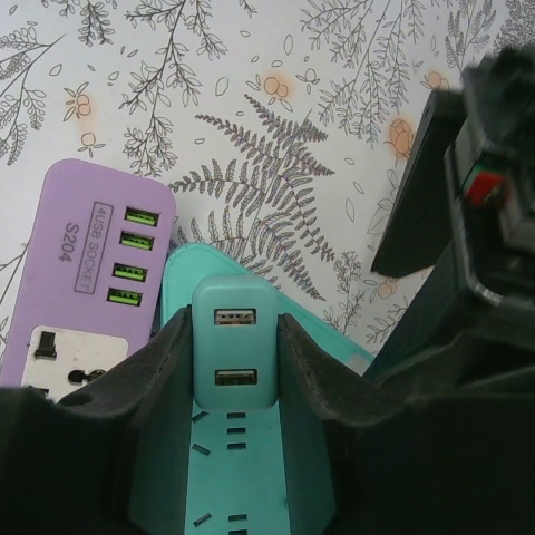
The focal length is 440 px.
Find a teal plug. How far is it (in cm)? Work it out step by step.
Position in the image: (234, 307)
Edges: (235, 275), (235, 410)
Span in the image = 410 - 275 = 135 px
Physical span: about 4.0 cm
Depth = focal length * physical span / span in the image = 440 * 4.0 / 135 = 13.0 cm
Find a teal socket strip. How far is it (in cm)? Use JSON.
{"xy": [236, 482], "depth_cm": 18.1}
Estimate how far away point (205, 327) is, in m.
0.129
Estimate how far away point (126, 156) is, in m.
0.195
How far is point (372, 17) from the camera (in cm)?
24.4
